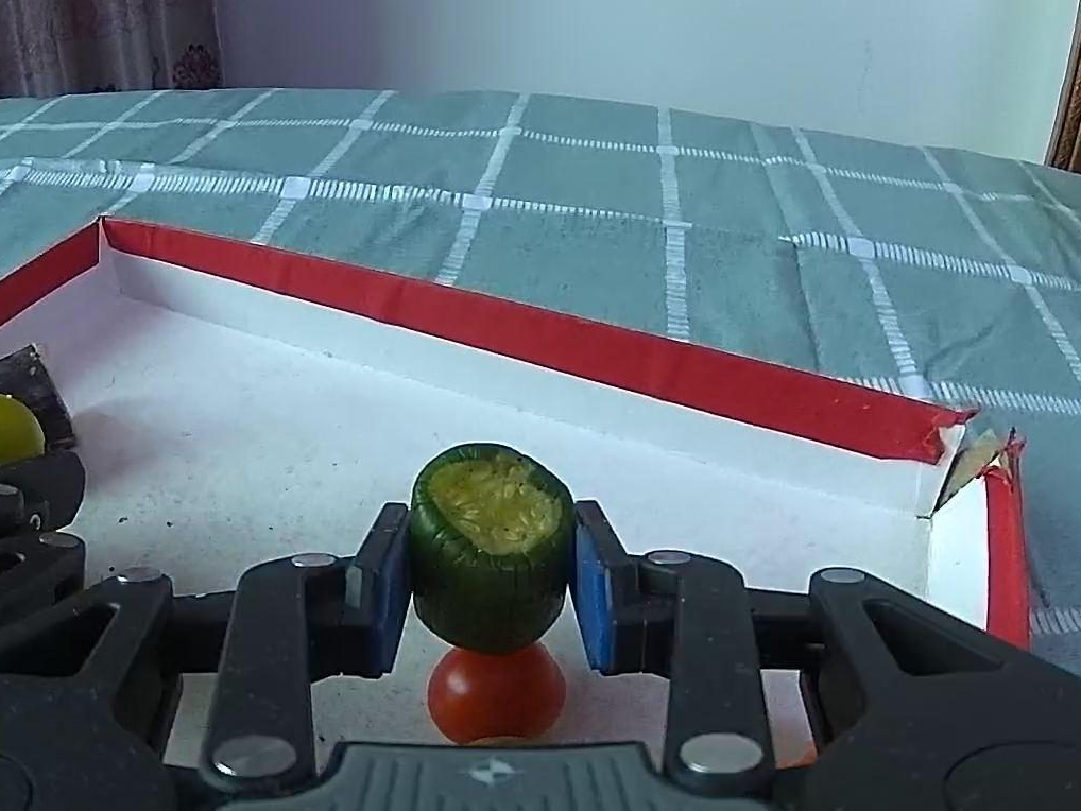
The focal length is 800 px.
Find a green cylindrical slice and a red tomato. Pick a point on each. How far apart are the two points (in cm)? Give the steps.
Green cylindrical slice: pixel (488, 514), depth ≈ 13.1 cm
Red tomato: pixel (483, 695), depth ≈ 13.2 cm
Gap across the image ≈ 3.5 cm
Depth gap = 13.2 - 13.1 = 0.1 cm
Straight-line distance = √(gap across the image² + depth gap²) = √(3.5² + 0.1²) = 3.5 cm
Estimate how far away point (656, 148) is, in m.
0.44
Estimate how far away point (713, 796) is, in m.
0.05
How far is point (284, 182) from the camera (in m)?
0.39
